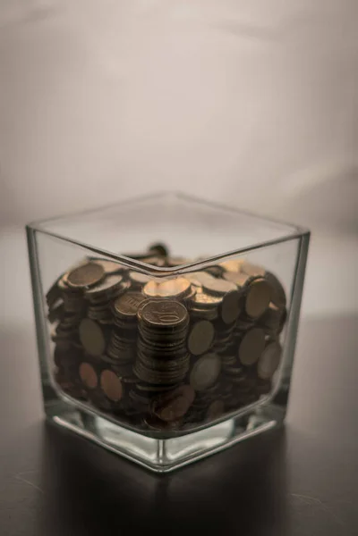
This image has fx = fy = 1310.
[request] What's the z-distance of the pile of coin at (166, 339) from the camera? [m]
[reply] Depth: 0.538 meters.
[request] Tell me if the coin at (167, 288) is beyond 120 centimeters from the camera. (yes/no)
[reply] No
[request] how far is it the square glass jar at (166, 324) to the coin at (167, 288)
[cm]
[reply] That's roughly 1.6 centimeters.
